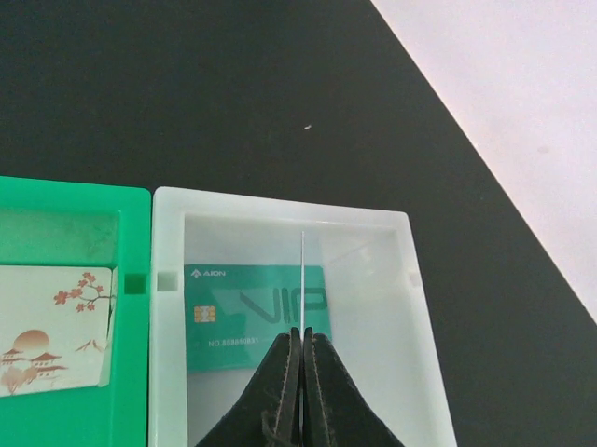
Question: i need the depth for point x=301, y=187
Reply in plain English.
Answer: Along the camera's viewing axis, point x=301, y=187 is 0.269 meters out.

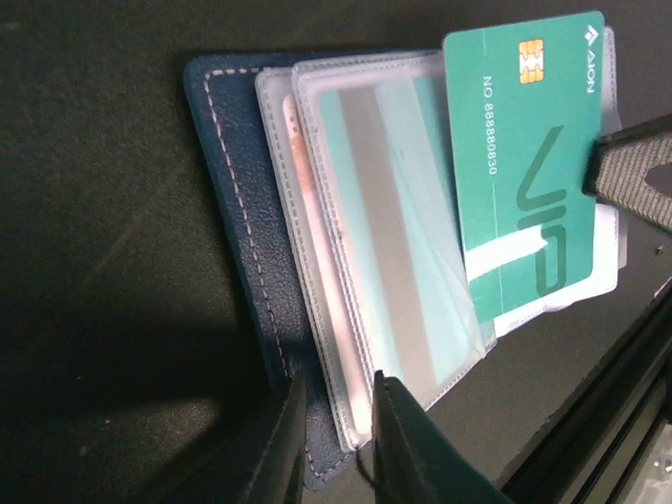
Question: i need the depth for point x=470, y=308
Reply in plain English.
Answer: Along the camera's viewing axis, point x=470, y=308 is 0.128 meters out.

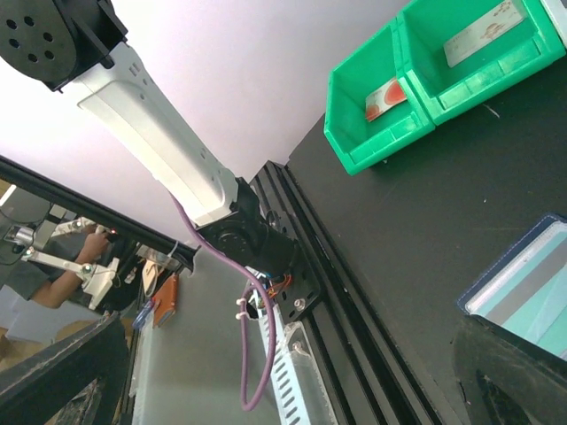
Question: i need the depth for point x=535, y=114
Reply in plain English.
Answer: Along the camera's viewing axis, point x=535, y=114 is 0.318 meters out.

